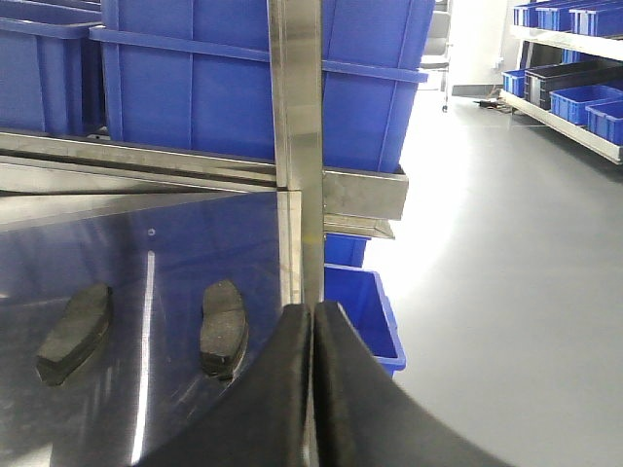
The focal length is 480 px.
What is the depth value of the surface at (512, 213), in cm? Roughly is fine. Roughly 222 centimetres
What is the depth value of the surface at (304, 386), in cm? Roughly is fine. Roughly 9 centimetres
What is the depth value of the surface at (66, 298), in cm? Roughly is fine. Roughly 42 centimetres
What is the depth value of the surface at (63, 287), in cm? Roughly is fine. Roughly 43 centimetres
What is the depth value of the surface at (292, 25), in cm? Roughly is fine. Roughly 56 centimetres
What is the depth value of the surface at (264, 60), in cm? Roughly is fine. Roughly 66 centimetres
